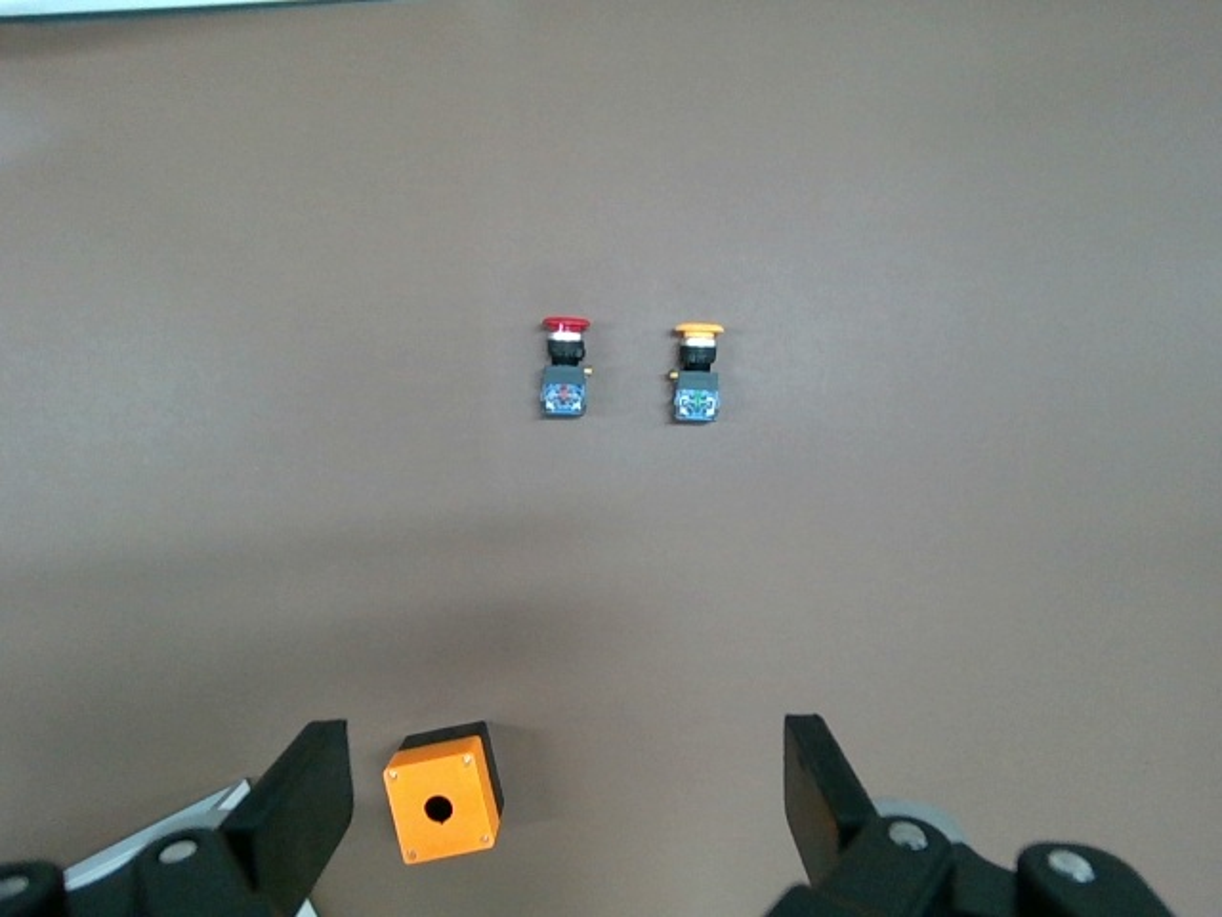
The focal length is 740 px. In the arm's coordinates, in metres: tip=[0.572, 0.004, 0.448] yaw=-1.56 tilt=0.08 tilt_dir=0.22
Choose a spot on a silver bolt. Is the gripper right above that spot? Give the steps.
Silver bolt: pixel (1066, 864)
Going straight down, the gripper lands at: (607, 513)
Error right in the image ≈ 0.070 m
Error up in the image ≈ 0.010 m (measured parallel to the ground, though from here the point appears below the landing spot)
Image right, in the arm's axes = (cos(yaw), sin(yaw)) = (cos(-1.56), sin(-1.56)) = (0.011, -1.000)
Image up, in the arm's axes = (-sin(yaw), cos(yaw)) = (1.000, 0.011)
Move = error right · image right + error up · image up = 0.070 · (0.011, -1.000) + 0.010 · (1.000, 0.011) = (0.011, -0.070) m
New position = tip + move = (0.572, 0.004) + (0.011, -0.070) = (0.583, -0.066) m
Length of the move = √(0.011² + (-0.070)²) = 0.071 m
Lined up (within 0.02 m)? 0.071 ≥ 0.02, so no
